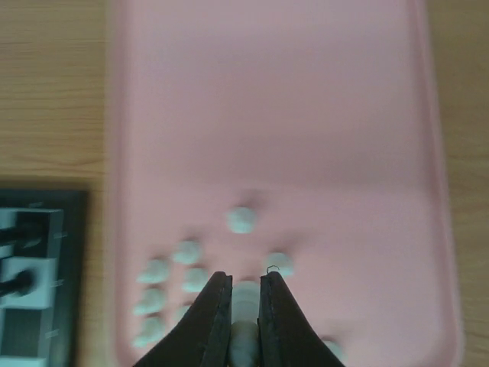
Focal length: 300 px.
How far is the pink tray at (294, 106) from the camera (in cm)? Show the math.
Real size ~ 23.6 cm
Edges: (109, 183), (446, 183)
Size in the image = 446 - 109 = 337 px
Depth = focal length * real size / size in the image = 300 * 23.6 / 337 = 21.0 cm
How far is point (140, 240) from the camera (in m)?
0.21
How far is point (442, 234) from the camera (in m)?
0.20
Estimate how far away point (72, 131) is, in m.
0.22
